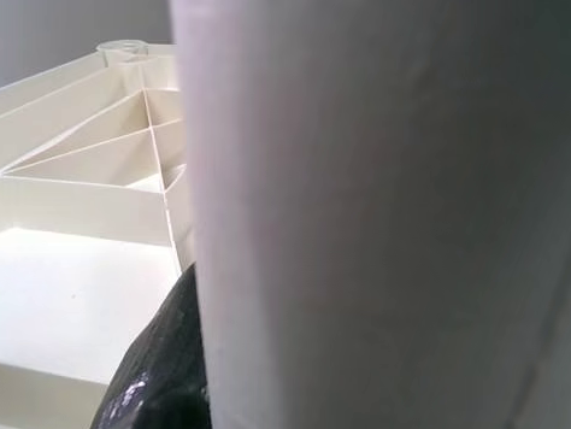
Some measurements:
1. If I drew a straight line from the point at (429, 70) to the point at (331, 186), how long would it be, in metres?
0.014 m
2. How far into the scene is the point at (429, 70), counting from the camera, in metres?
0.041 m
3. how far is the point at (322, 107) from the point at (501, 235) in real life
In metres, please.
0.021 m
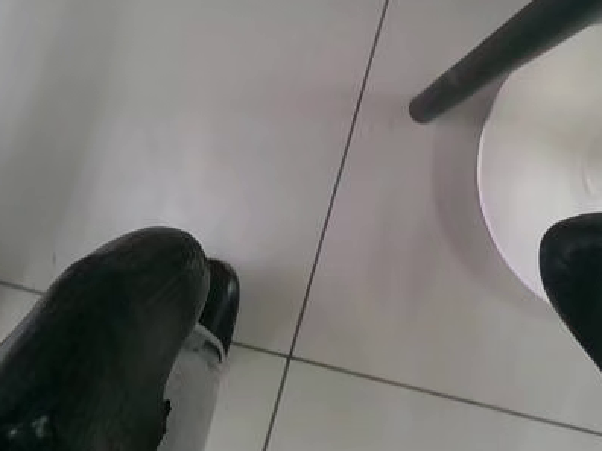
4. If I drew a straight line from the point at (359, 305) to the point at (8, 246), how long would it be, in metres?
0.359 m
5. How far into the scene is the point at (304, 410), counting from the camera, in metres?
0.632 m
6. how far is the point at (569, 143) from the point at (266, 148) in real life
In metres, please.
0.309 m
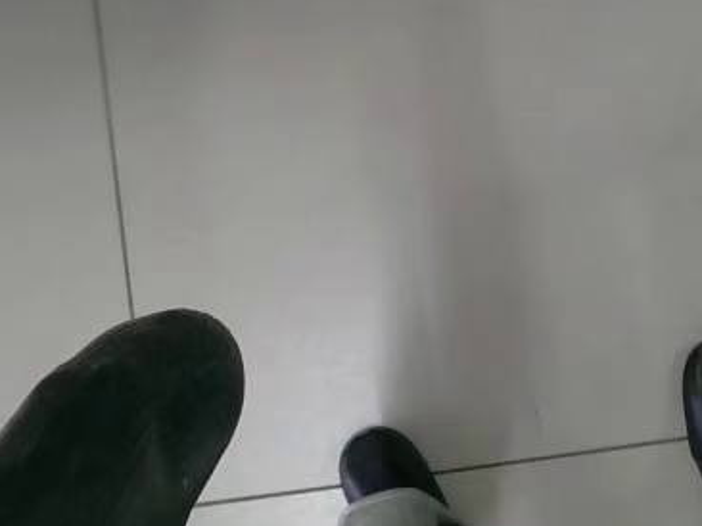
7. If I drew a straight line from the point at (311, 150) to the point at (399, 352), how long would it be, in metres?
0.179 m
8. How far into the scene is the point at (371, 427), counting from the camera, in metres?
0.625 m
9. how far is the point at (666, 363) from the point at (300, 379) in real life
In metres, please.
0.298 m
